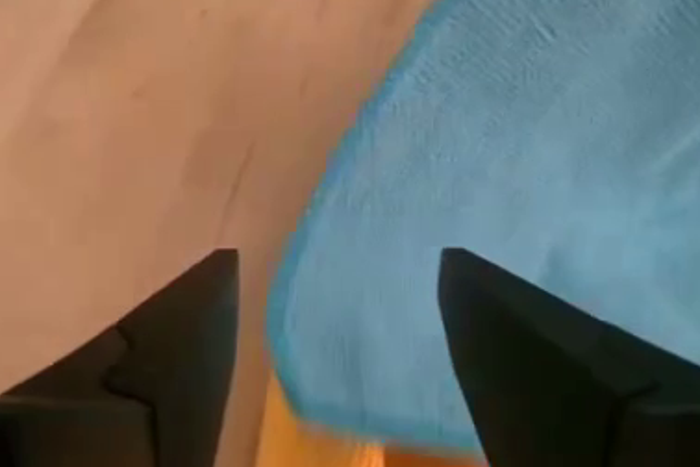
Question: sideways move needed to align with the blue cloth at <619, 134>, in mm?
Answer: Probably 81 mm right.

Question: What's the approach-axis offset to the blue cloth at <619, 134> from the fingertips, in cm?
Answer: Approx. 6.5 cm.

